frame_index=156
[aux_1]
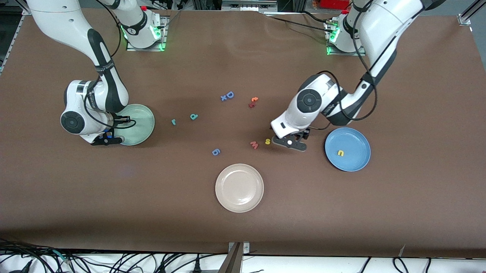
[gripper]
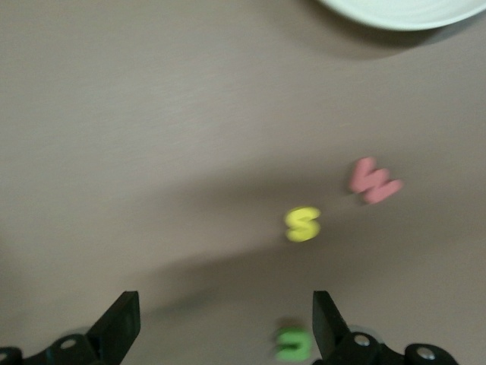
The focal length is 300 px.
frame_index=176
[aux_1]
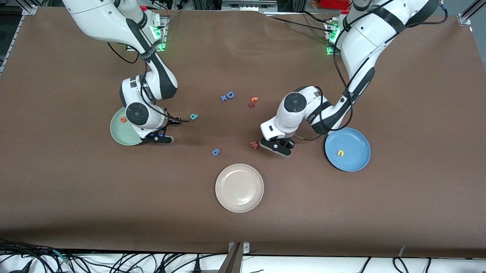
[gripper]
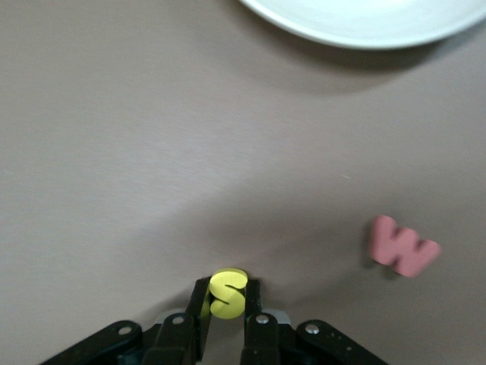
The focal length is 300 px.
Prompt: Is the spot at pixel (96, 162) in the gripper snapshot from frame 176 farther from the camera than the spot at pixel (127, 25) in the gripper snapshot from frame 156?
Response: nope

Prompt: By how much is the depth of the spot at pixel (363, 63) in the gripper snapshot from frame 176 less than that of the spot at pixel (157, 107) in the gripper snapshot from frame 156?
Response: 41 mm

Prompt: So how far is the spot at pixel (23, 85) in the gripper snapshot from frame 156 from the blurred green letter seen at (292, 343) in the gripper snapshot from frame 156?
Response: 272 mm

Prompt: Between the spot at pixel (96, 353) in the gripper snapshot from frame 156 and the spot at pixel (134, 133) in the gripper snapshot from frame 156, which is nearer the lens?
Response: the spot at pixel (96, 353) in the gripper snapshot from frame 156

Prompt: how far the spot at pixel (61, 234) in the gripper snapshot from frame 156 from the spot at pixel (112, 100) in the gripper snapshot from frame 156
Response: 104 mm

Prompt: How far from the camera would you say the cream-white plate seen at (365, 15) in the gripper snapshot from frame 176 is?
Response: 161 mm

